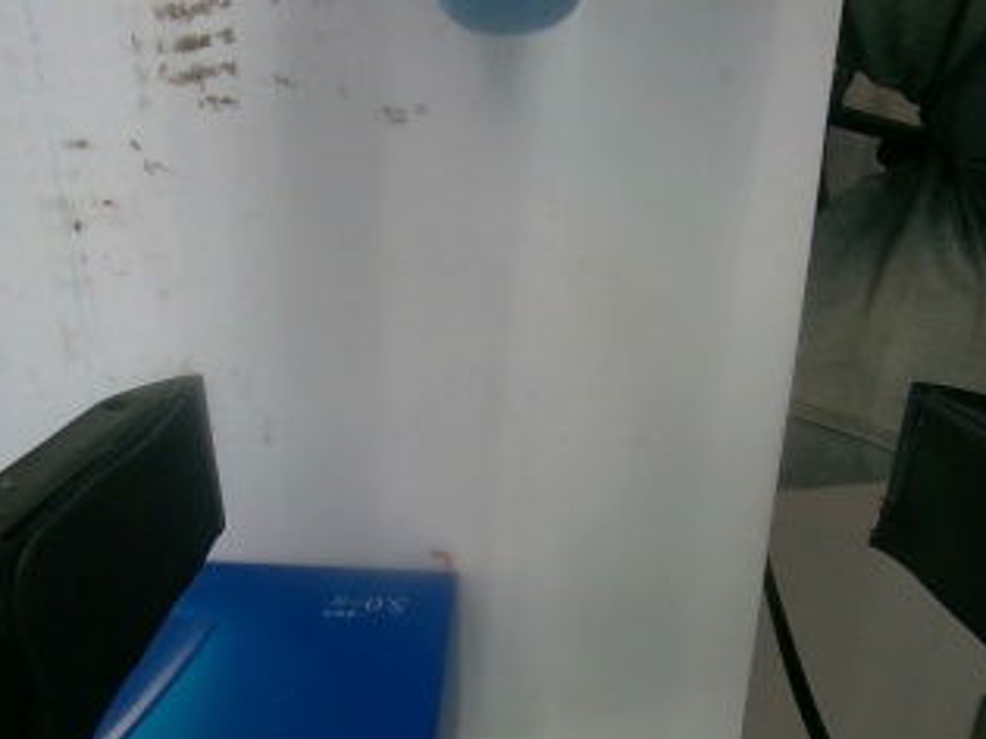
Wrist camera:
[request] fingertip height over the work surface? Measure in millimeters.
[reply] 167 millimeters
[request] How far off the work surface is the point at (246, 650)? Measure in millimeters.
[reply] 59 millimeters
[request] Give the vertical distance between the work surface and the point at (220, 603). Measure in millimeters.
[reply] 32 millimeters
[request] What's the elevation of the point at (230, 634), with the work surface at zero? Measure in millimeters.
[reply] 51 millimeters
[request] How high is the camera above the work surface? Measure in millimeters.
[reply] 274 millimeters
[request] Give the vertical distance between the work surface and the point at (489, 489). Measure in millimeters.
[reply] 0 millimeters
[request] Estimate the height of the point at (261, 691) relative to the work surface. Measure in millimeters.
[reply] 79 millimeters
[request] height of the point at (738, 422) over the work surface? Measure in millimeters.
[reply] 0 millimeters
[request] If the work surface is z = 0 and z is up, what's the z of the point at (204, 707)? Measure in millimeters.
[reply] 88 millimeters
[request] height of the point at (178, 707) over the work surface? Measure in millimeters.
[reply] 88 millimeters
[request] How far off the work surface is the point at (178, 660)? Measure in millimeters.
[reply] 67 millimeters
